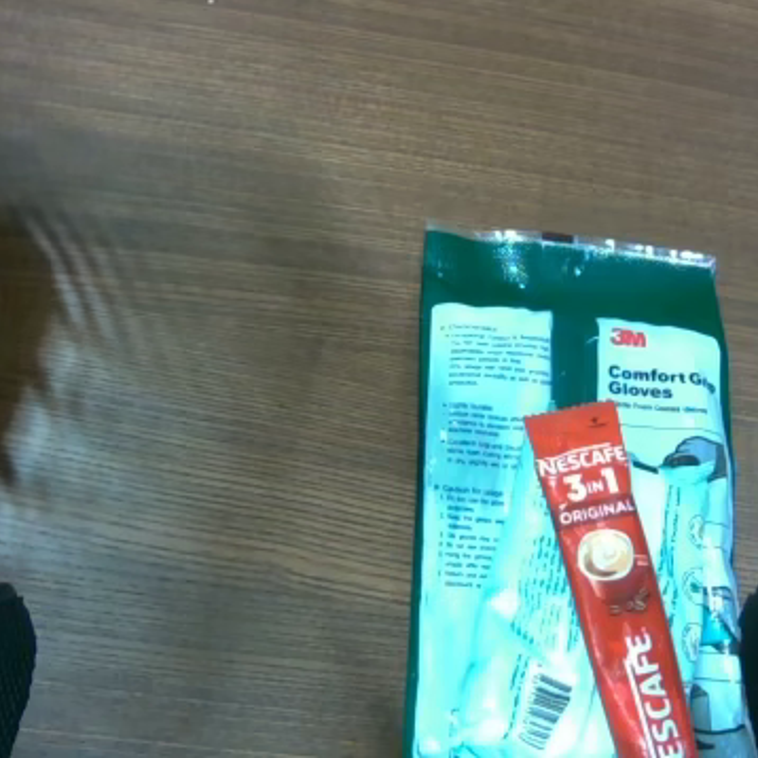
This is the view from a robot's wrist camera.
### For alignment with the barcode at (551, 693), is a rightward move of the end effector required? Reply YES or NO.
YES

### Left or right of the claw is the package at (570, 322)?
right

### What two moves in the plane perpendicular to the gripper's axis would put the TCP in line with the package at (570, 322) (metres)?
0.076 m to the right and 0.035 m down

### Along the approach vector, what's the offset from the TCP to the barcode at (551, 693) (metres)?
0.083 m

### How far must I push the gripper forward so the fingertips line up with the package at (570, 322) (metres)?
0.202 m

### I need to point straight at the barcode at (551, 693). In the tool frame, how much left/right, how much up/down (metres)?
0.052 m to the right and 0.117 m down

